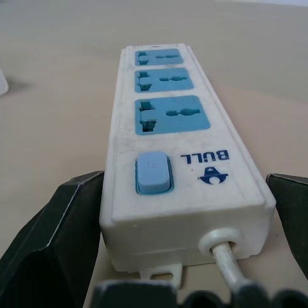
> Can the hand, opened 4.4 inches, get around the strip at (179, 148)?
yes
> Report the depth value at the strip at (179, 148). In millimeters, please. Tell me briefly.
From the viewpoint of this photo, the strip at (179, 148) is 101 millimeters away.
